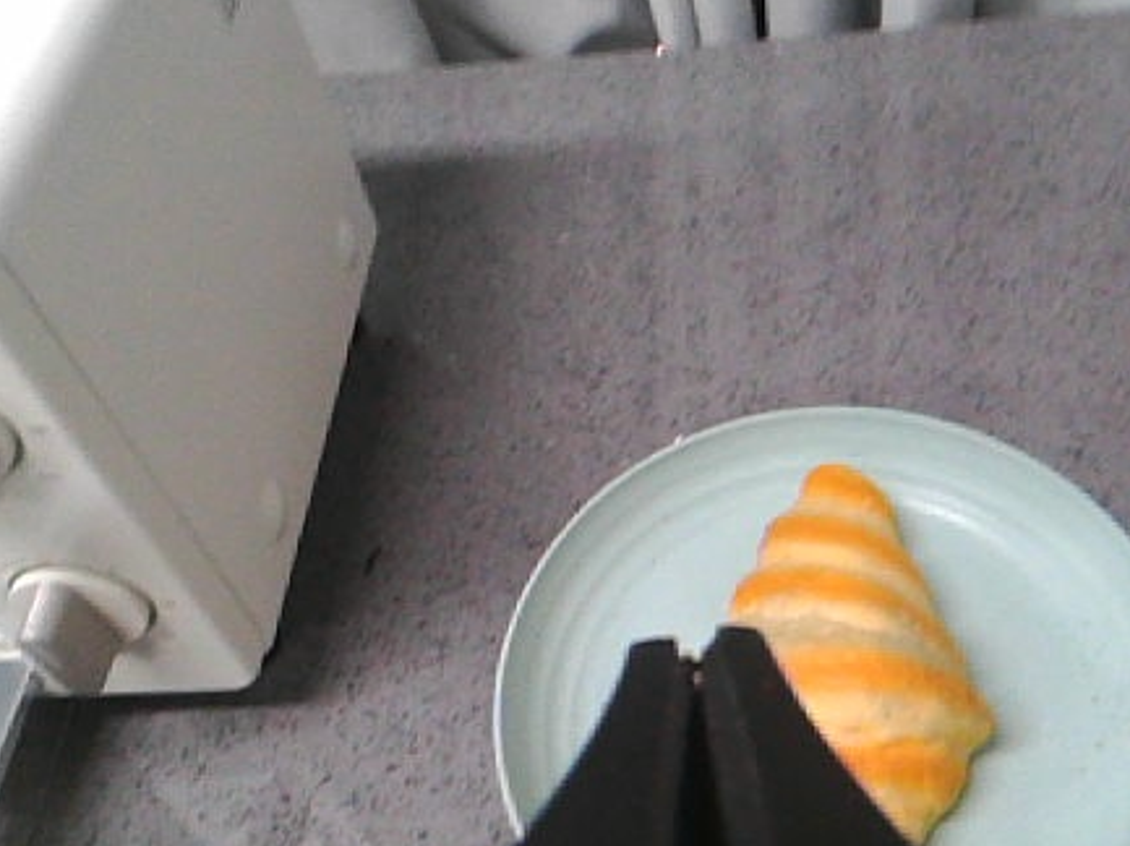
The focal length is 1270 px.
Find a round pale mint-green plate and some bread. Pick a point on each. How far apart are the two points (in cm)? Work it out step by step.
Round pale mint-green plate: at (1068, 831), depth ≈ 35.8 cm
Bread: at (836, 596), depth ≈ 36.3 cm
Gap across the image ≈ 9.1 cm
Depth gap = 36.3 − 35.8 = 0.5 cm
Straight-line distance = √(gap across the image² + depth gap²) = √(9.1² + 0.5²) = 9.1 cm
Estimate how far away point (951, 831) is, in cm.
36.2
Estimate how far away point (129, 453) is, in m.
0.312
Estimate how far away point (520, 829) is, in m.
0.352
